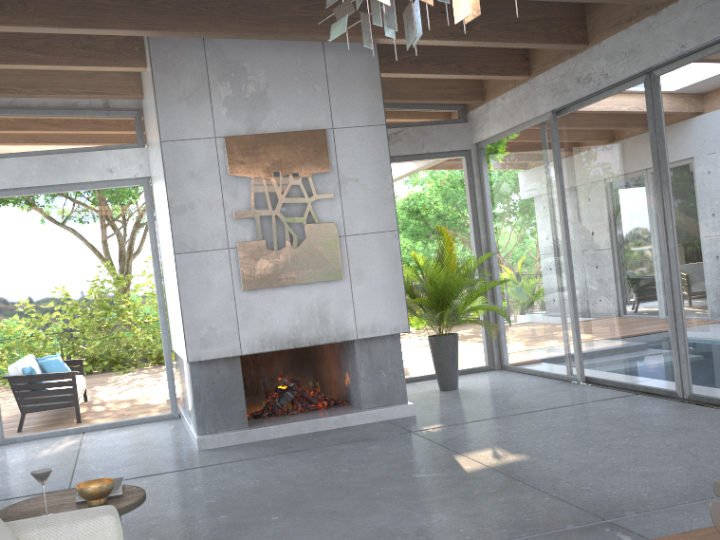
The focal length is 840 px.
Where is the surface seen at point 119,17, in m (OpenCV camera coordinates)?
(-1.87, -1.96, 6.53)

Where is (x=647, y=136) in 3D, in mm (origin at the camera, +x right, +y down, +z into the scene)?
(2422, -1125, 7271)

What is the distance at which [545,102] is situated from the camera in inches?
336

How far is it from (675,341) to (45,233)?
6.35 metres

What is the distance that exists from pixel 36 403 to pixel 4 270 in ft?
4.81

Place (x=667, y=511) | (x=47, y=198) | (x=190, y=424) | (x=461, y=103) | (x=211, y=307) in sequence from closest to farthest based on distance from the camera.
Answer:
(x=667, y=511)
(x=211, y=307)
(x=190, y=424)
(x=47, y=198)
(x=461, y=103)

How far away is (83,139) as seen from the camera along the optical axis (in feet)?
29.7

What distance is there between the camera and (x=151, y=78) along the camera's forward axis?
7.28 metres

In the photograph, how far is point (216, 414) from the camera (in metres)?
7.36

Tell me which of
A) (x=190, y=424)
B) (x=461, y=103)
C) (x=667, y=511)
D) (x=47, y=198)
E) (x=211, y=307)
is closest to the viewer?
(x=667, y=511)

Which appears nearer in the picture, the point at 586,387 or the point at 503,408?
the point at 503,408

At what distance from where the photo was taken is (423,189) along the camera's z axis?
10130 millimetres

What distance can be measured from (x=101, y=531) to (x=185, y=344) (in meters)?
3.88

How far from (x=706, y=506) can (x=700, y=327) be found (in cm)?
286

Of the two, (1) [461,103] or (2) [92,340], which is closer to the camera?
(2) [92,340]

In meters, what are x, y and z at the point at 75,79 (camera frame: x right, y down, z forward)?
(-2.89, -1.94, 8.50)

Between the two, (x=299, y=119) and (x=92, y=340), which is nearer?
(x=299, y=119)

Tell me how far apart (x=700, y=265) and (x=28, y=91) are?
646 cm

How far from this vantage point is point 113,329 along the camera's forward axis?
9.07 m

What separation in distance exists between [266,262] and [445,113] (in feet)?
12.7

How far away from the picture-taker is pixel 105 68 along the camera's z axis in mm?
7593

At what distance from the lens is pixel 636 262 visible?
24.9ft

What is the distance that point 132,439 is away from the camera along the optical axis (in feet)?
26.5
